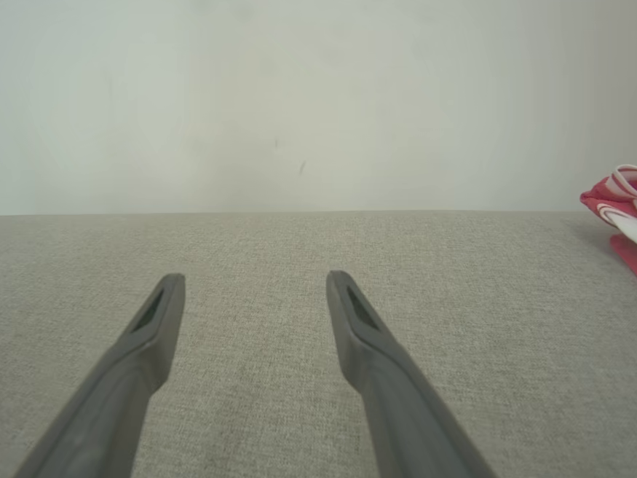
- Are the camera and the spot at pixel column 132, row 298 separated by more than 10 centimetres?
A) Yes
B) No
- A
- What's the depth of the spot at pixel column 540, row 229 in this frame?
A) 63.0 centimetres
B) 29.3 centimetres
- B
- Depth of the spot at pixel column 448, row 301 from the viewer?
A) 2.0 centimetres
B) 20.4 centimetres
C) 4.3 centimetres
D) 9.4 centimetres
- B
